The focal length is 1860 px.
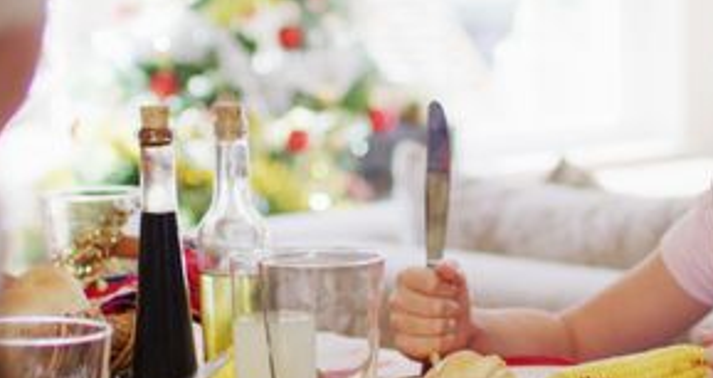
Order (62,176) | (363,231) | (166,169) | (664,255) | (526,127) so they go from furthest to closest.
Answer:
(526,127) > (62,176) > (363,231) > (664,255) > (166,169)

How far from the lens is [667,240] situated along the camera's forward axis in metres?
2.46

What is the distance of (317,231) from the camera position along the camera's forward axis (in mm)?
3997

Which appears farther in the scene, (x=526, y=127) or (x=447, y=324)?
(x=526, y=127)

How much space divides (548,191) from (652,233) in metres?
0.39

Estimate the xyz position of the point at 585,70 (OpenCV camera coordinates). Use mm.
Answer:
(839, -433, 6801)

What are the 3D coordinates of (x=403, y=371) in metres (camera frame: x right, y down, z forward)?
(0.05, 0.19, 1.94)

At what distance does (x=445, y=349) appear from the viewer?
2.01 m

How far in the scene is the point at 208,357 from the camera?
182 centimetres

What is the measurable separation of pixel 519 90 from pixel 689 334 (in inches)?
155

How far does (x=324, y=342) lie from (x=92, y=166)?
3454 mm

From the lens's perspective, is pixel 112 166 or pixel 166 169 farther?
pixel 112 166

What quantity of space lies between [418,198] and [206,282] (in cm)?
191

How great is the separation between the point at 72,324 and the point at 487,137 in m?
5.20

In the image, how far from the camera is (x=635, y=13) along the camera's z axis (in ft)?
22.4

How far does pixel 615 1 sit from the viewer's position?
6756mm

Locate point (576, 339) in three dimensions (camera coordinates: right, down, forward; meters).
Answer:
(0.28, 0.19, 2.37)

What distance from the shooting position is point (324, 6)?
5588 mm

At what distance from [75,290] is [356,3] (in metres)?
4.25

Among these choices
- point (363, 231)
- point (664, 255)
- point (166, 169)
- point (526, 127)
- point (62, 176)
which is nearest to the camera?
point (166, 169)

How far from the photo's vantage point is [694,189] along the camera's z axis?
631 centimetres

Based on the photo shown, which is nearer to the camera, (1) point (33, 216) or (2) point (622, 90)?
(1) point (33, 216)

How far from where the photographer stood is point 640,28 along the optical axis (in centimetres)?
686
